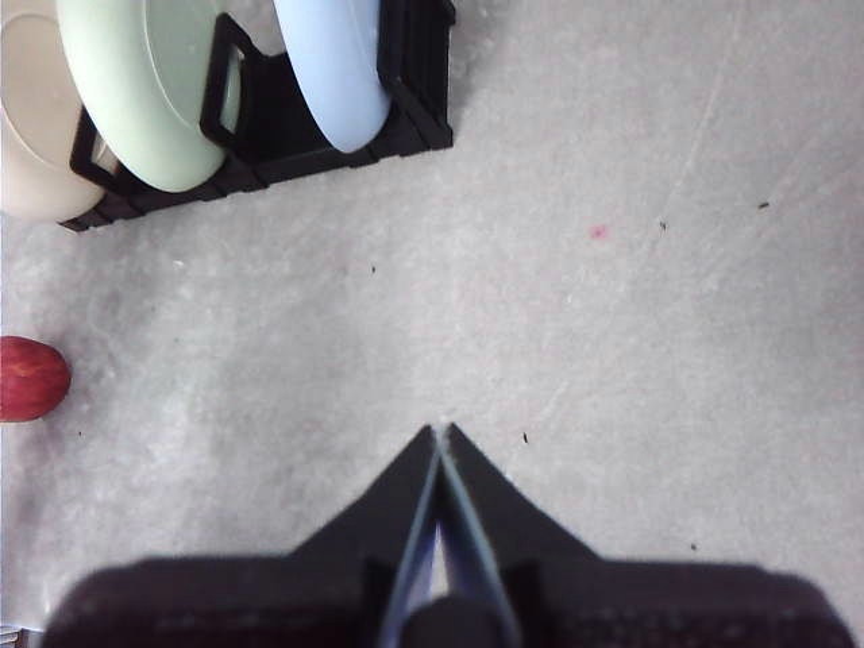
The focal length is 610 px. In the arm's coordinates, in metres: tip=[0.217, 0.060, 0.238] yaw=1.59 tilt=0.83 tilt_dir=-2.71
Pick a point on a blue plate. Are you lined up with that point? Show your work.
Blue plate: pixel (331, 68)
Where the gripper would land, going straight down: (607, 510)
Error right in the picture: about -0.104 m
Error up in the picture: about 0.221 m
Picture right, in the arm's axes = (cos(yaw), sin(yaw)) = (cos(1.59), sin(1.59)) = (-0.019, 1.000)
Picture up, in the arm's axes = (-sin(yaw), cos(yaw)) = (-1.000, -0.019)
Move = error right * picture right + error up * picture up = -0.104 * (-0.019, 1.000) + 0.221 * (-1.000, -0.019) = (-0.219, -0.108) m
Goal = tip + move = (0.217, 0.060) + (-0.219, -0.108) = (-0.002, -0.048) m
Length of the move = sqrt((-0.219)^2 + (-0.108)^2) = 0.244 m
Lined up (within 0.02 m)? 0.244 >= 0.02, so no
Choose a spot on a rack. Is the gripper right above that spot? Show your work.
Rack: pixel (405, 122)
Where the gripper would land, going straight down: (607, 510)
Error right in the picture: about -0.103 m
Error up in the picture: about 0.251 m
Picture right, in the arm's axes = (cos(yaw), sin(yaw)) = (cos(1.59), sin(1.59)) = (-0.019, 1.000)
Picture up, in the arm's axes = (-sin(yaw), cos(yaw)) = (-1.000, -0.019)
Move = error right * picture right + error up * picture up = -0.103 * (-0.019, 1.000) + 0.251 * (-1.000, -0.019) = (-0.249, -0.108) m
Goal = tip + move = (0.217, 0.060) + (-0.249, -0.108) = (-0.032, -0.048) m
Length of the move = sqrt((-0.249)^2 + (-0.108)^2) = 0.271 m
Lined up (within 0.02 m)? 0.271 >= 0.02, so no
